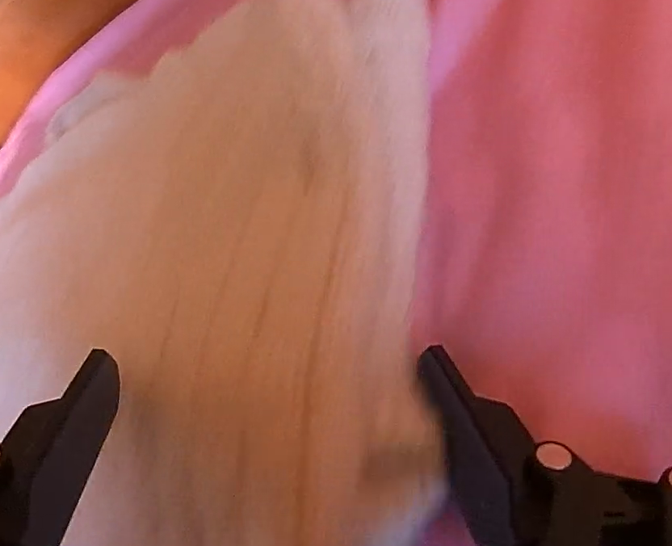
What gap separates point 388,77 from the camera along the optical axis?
0.541ft

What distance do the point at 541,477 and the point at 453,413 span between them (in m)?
0.026

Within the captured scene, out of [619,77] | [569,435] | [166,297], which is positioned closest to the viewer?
[569,435]

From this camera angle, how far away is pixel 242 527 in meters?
0.117

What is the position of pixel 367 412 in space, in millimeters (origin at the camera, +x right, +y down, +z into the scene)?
(8, 33, 117)

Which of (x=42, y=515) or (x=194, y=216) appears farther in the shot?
(x=194, y=216)

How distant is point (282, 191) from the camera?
0.161 m

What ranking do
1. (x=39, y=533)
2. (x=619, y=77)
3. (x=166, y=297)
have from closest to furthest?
(x=39, y=533) → (x=619, y=77) → (x=166, y=297)

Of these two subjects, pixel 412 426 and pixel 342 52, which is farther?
pixel 342 52

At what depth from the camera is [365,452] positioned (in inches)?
4.43

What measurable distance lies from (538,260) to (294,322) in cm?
6.7

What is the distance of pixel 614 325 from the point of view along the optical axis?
0.099 m

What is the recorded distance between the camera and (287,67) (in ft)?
0.624

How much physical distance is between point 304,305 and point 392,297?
0.025 metres

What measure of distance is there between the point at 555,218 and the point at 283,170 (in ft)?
0.296

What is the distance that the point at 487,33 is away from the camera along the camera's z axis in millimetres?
154

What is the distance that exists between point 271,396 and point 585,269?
86 millimetres

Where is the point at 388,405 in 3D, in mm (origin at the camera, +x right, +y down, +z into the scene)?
(13, 31, 116)

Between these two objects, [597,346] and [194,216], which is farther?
[194,216]

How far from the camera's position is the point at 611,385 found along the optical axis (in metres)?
0.093

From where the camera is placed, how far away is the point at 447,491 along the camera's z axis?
0.334 feet

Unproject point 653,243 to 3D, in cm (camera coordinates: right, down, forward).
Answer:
(7.5, -0.5, 9.9)
